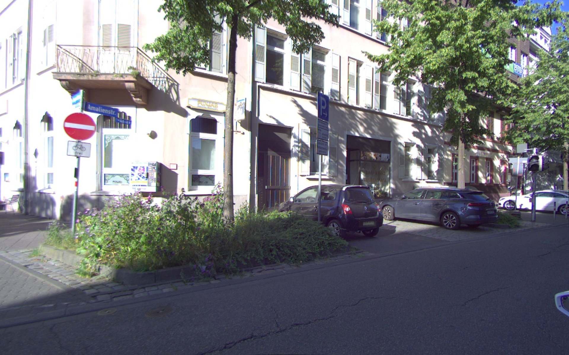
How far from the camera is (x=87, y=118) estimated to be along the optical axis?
6366mm

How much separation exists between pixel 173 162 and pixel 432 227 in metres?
9.60

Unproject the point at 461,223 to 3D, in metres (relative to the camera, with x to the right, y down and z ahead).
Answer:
(6.74, 1.64, 11.23)

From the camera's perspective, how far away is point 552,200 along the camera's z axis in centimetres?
1796

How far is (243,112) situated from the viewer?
11450 mm

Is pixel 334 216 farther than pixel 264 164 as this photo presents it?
No

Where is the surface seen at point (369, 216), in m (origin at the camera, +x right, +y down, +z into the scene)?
(2.29, 0.99, 8.07)

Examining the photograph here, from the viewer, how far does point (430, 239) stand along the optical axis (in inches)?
315

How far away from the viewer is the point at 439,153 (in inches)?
822

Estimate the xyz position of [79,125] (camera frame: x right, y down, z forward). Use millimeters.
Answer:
(-4470, -1113, 6286)

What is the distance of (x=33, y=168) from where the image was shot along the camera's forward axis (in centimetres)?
1200

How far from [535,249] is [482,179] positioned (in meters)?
20.8

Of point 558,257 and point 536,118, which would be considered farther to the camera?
point 536,118

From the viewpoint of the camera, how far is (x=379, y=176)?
61.1ft

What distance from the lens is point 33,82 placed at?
12.0 metres

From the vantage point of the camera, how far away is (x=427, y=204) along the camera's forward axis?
11.2m

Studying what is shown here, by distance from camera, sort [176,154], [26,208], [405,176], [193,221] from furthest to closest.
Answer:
[405,176] → [26,208] → [176,154] → [193,221]

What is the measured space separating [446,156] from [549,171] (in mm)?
23103

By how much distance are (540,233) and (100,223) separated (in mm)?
12414

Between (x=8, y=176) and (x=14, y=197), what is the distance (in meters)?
1.33

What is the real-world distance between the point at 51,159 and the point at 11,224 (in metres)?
3.31

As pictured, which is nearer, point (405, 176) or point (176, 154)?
point (176, 154)

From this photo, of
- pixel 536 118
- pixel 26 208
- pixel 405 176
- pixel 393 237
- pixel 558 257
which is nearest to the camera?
pixel 558 257
